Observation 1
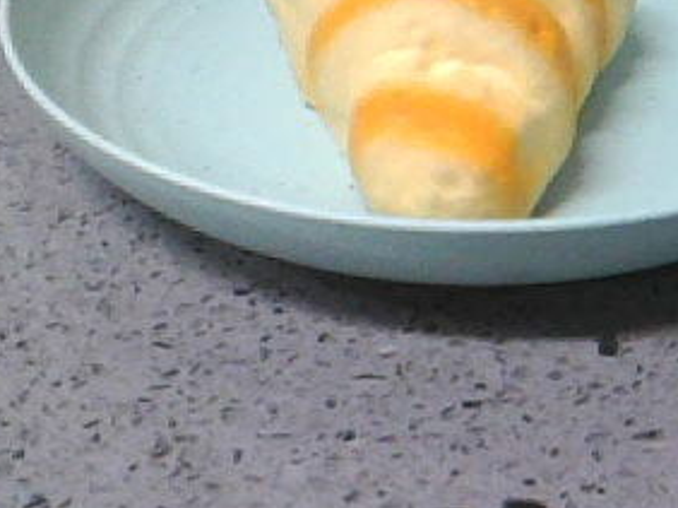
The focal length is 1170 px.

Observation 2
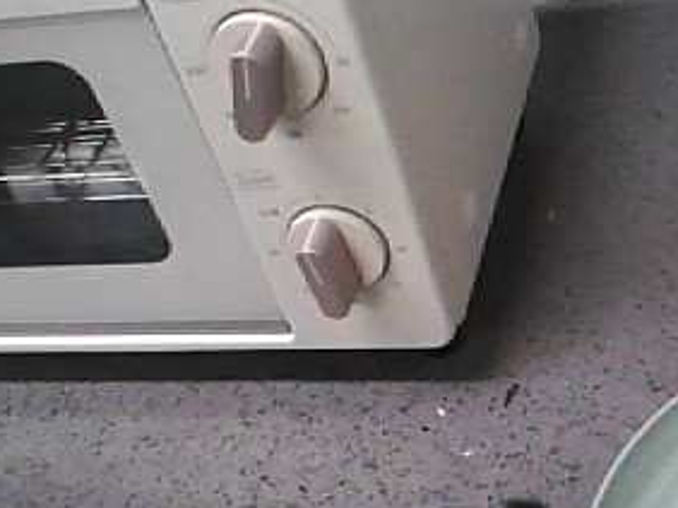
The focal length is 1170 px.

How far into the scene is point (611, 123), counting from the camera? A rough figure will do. 56 cm
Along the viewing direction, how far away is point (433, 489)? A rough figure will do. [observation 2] 42 cm
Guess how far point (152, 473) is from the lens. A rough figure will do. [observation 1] 18 cm
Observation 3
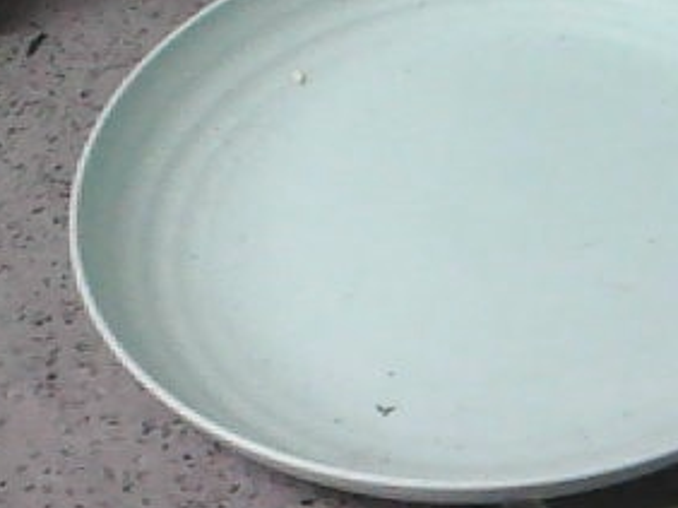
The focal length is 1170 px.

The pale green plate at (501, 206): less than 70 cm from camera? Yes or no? yes
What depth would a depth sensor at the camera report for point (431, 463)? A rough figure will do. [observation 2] 43 cm
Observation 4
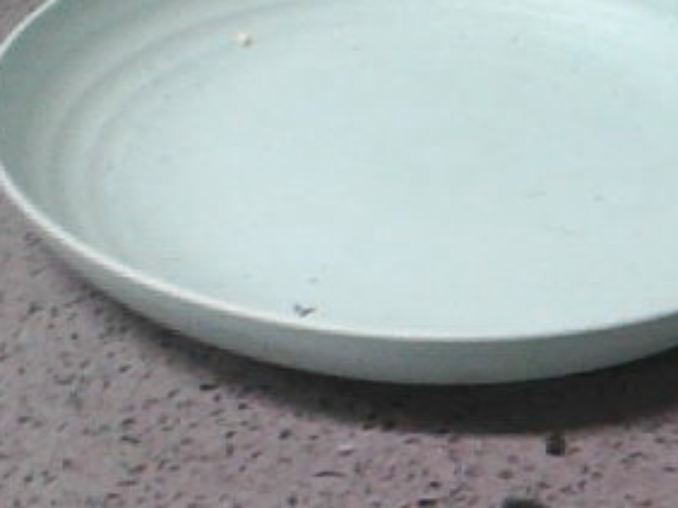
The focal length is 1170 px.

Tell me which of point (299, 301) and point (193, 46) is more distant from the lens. point (193, 46)
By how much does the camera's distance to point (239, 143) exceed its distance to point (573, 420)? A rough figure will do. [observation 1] 7 cm
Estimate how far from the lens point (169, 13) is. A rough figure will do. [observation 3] 39 cm
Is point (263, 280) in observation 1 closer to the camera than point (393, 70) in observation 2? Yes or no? yes
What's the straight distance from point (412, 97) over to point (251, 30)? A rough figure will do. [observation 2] 6 cm
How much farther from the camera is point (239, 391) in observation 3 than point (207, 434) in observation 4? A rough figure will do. 5 cm
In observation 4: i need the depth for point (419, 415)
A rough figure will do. 22 cm
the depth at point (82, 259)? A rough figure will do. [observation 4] 22 cm
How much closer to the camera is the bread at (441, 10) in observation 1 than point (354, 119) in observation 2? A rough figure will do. 15 cm
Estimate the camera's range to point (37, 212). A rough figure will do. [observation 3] 33 cm
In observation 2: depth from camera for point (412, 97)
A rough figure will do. 39 cm
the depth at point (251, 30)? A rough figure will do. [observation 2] 36 cm
